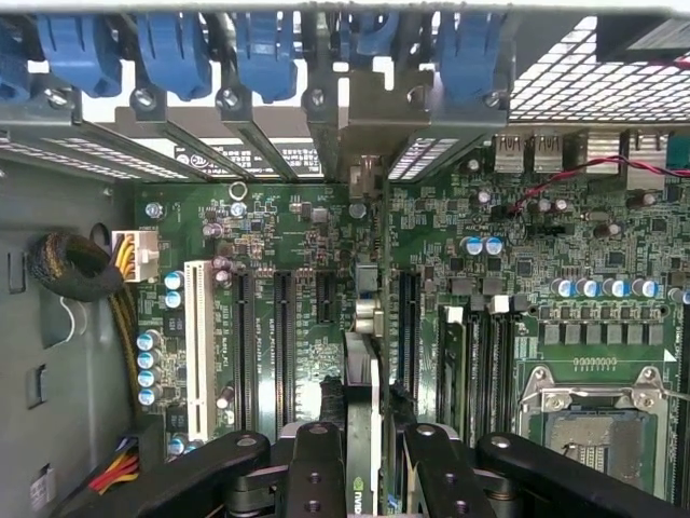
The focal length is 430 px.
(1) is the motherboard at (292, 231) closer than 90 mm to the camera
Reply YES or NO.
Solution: NO
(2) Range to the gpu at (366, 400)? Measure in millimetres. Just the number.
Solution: 132
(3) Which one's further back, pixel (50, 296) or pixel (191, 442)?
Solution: pixel (191, 442)
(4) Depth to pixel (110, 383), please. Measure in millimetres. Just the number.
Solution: 198
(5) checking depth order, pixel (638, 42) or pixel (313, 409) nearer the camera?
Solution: pixel (638, 42)
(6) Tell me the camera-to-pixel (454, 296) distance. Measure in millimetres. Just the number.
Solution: 210
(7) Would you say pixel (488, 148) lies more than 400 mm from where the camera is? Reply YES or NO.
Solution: NO
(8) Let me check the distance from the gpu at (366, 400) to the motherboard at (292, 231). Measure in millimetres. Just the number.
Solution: 102
